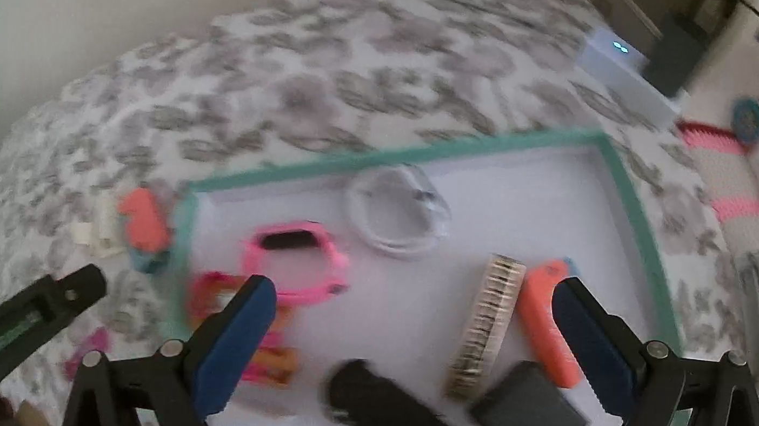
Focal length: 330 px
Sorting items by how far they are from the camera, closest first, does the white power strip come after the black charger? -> yes
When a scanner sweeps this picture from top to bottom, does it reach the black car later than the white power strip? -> yes
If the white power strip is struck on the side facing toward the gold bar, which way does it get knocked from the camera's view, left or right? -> right
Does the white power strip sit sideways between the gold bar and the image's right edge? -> yes
